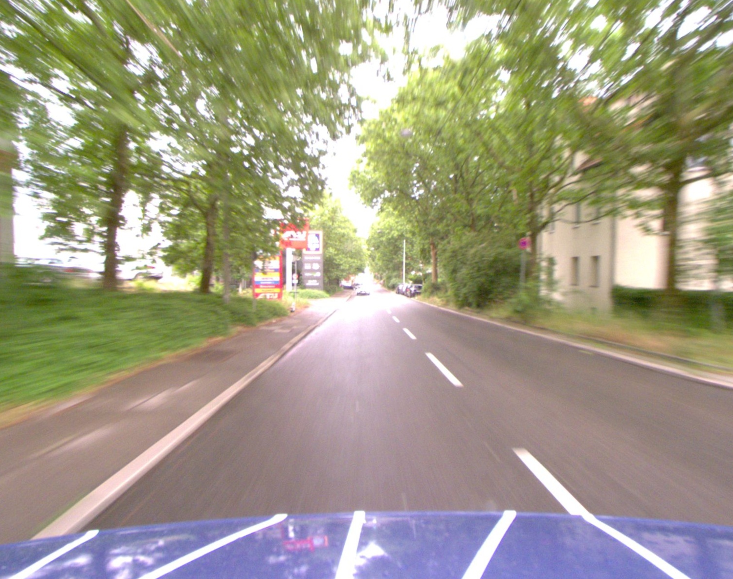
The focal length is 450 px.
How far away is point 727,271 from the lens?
7.07 m

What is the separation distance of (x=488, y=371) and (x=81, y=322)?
717 centimetres

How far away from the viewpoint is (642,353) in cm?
870

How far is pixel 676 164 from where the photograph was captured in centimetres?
951

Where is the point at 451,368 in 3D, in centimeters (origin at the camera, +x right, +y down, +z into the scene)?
(164, 155, 870)

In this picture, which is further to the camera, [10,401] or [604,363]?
[604,363]

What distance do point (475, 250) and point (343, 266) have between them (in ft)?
107

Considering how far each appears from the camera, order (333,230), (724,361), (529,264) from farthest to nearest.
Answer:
(333,230), (529,264), (724,361)

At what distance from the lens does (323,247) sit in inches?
1976

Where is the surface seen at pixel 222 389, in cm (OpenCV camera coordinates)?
(-225, 156, 690)

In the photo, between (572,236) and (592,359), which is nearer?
(592,359)

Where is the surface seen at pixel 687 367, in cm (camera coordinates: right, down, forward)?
(525, 128, 735)

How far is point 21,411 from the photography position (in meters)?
5.07

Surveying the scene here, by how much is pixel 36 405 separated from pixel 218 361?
13.1 feet

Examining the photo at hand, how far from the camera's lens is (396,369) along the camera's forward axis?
8795 millimetres

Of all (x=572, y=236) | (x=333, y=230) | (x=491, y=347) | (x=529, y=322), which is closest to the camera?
(x=491, y=347)

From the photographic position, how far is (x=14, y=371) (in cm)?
555

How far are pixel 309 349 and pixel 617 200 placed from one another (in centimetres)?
1360

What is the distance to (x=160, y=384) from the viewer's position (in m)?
7.10

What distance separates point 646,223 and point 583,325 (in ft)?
40.9

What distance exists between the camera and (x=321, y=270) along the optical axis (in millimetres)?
50287

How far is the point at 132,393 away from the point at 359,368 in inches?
162

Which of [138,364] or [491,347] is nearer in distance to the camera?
[138,364]
